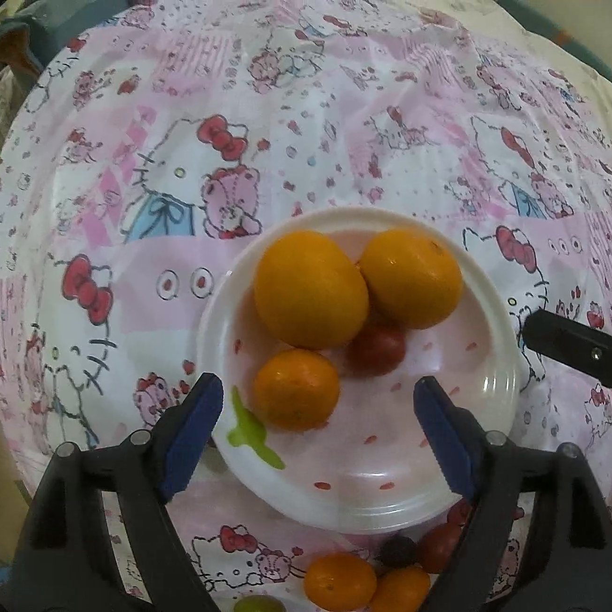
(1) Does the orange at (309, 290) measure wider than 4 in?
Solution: No.
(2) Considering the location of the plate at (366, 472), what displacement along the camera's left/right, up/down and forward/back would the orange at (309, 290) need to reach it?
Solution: Right: 1.3 in, down: 4.2 in and forward: 0.6 in.
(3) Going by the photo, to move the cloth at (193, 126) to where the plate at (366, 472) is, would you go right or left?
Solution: Right.
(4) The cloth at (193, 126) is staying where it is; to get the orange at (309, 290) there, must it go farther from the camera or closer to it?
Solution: Farther.
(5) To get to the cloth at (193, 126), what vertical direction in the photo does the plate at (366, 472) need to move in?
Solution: Up.
